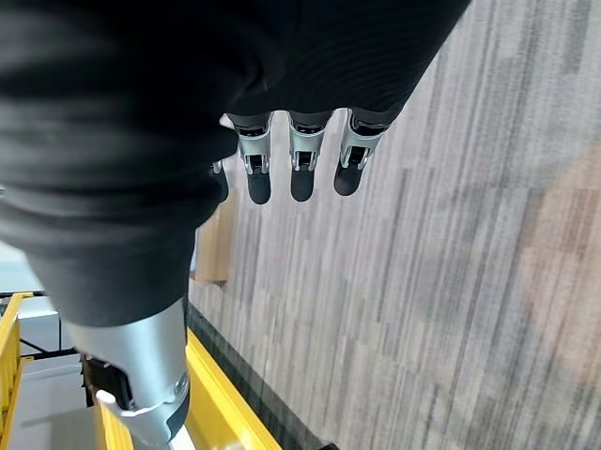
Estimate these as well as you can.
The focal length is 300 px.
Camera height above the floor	586 mm
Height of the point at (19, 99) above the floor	586 mm
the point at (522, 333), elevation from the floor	0 mm
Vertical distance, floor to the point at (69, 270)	580 mm
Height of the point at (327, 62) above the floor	533 mm
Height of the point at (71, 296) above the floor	579 mm
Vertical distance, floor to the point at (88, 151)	578 mm
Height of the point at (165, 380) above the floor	558 mm
